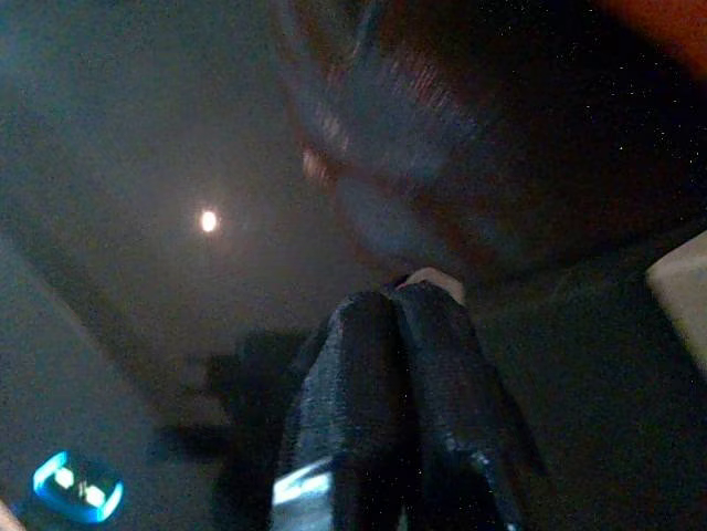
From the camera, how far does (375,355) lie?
0.224 feet

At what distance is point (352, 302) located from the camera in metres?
0.080

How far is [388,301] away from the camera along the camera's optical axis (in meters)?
0.082

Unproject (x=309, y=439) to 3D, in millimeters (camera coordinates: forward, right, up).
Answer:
(58, -6, -23)

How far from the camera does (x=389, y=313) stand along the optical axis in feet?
0.259

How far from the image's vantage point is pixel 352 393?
0.062 meters

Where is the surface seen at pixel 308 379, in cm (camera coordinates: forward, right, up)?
(6.7, -0.7, -1.8)

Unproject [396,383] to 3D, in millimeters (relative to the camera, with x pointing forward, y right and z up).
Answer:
(66, 6, -18)

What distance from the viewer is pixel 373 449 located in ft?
0.185

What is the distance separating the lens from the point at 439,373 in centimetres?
6.6

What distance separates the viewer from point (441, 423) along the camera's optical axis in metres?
0.059

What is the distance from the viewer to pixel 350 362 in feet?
0.217
